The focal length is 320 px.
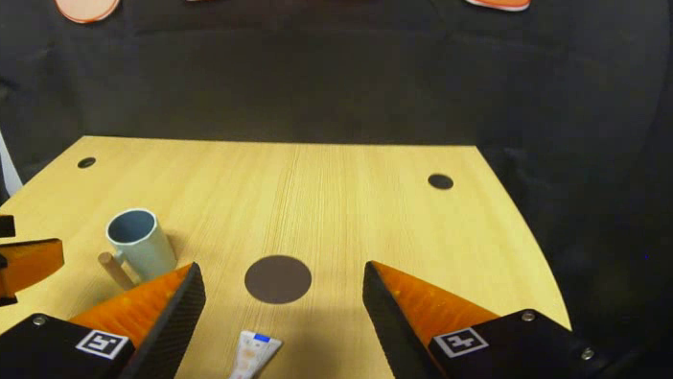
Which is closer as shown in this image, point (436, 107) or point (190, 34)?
point (190, 34)

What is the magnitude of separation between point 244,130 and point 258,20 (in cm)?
30.7

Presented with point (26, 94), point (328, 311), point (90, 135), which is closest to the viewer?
point (328, 311)

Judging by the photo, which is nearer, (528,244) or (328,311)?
(328,311)

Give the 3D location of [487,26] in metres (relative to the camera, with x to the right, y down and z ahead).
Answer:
(0.325, -0.342, 0.483)

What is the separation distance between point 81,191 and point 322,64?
647mm

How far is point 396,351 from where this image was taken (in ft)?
0.35

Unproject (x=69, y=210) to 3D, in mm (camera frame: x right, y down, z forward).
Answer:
(-564, 85, 482)

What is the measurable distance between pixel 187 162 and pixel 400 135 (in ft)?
1.69

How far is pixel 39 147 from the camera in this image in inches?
22.59

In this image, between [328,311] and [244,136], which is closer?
[328,311]

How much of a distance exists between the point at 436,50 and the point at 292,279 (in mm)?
538

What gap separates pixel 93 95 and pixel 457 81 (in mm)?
926

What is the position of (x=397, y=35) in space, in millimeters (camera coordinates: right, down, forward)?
(130, -323, 516)

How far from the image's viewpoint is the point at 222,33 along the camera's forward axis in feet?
1.65

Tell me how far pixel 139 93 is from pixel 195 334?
0.64m

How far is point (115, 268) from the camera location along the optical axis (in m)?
0.31

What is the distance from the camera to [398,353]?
0.10 meters

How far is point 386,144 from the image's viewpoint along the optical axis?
0.74 metres

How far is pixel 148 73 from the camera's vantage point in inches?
22.38

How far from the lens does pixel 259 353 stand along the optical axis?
12.60 inches

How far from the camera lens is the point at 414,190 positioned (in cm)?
62.0

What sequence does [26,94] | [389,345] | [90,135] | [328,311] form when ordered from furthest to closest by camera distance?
[90,135], [26,94], [328,311], [389,345]
